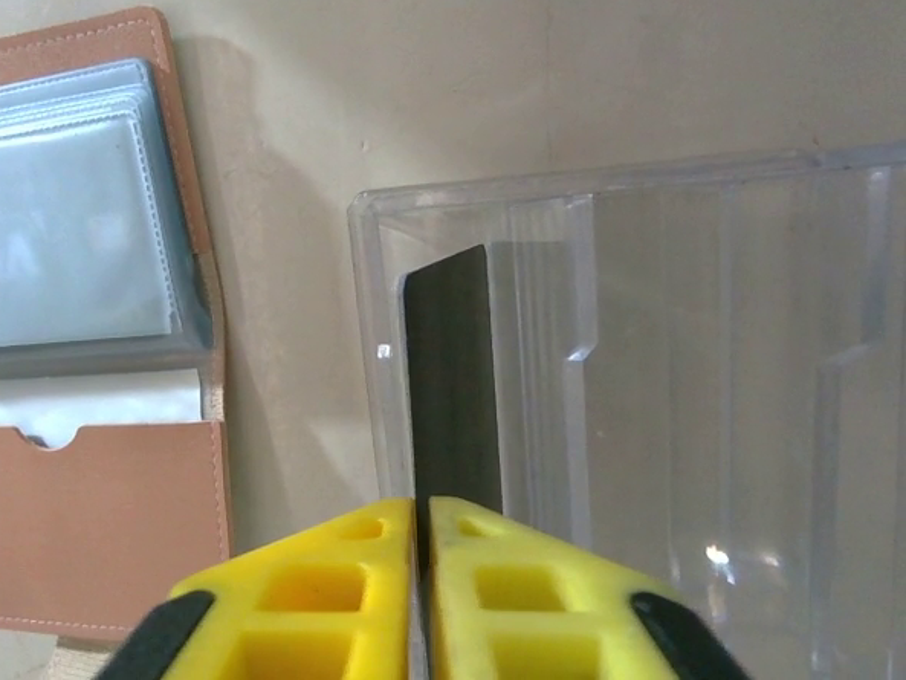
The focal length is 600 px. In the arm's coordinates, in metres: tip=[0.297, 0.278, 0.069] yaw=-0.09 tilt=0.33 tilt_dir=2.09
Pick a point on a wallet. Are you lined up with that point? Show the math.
Wallet: at (61, 171)
Going straight down, the gripper lands at: (465, 406)
Error right in the image ≈ -0.097 m
Error up in the image ≈ 0.055 m
Image right, in the arm's axes = (cos(yaw), sin(yaw)) = (cos(-0.09), sin(-0.09)) = (0.996, -0.090)
Image up, in the arm's axes = (-sin(yaw), cos(yaw)) = (0.090, 0.996)
Move = error right * image right + error up * image up = -0.097 * (0.996, -0.090) + 0.055 * (0.090, 0.996) = (-0.092, 0.064) m
New position = tip + move = (0.297, 0.278) + (-0.092, 0.064) = (0.205, 0.342) m
Distance to move = sqrt((-0.092)^2 + 0.064^2) = 0.112 m
Lined up (within 0.02 m)? 0.112 >= 0.02, so no
